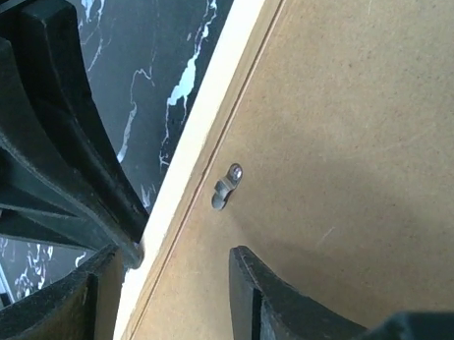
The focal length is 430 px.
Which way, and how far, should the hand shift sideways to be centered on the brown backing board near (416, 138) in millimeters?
67 right
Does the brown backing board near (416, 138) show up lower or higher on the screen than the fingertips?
higher
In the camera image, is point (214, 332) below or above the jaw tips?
below
